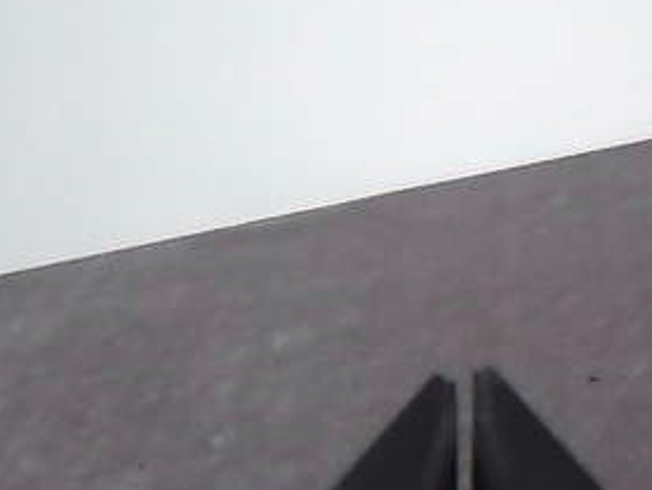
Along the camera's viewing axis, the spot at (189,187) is 31 inches out.
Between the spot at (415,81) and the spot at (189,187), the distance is 7 inches.
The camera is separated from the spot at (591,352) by 21 inches.
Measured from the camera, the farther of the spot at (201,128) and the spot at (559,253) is the spot at (201,128).
